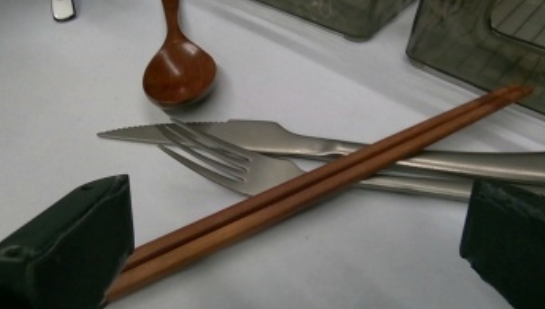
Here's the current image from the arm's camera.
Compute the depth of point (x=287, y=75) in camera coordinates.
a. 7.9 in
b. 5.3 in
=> a
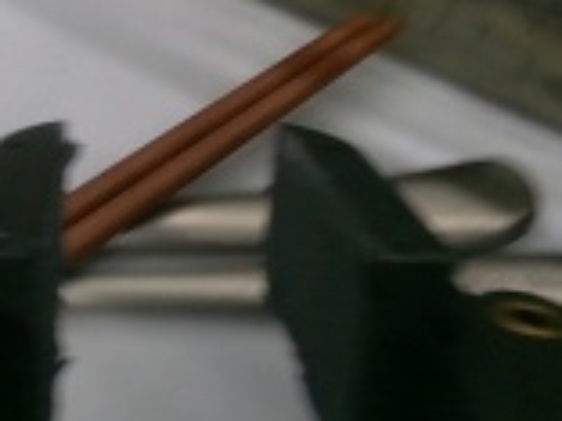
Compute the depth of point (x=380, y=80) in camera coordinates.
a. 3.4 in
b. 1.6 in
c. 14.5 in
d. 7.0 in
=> d
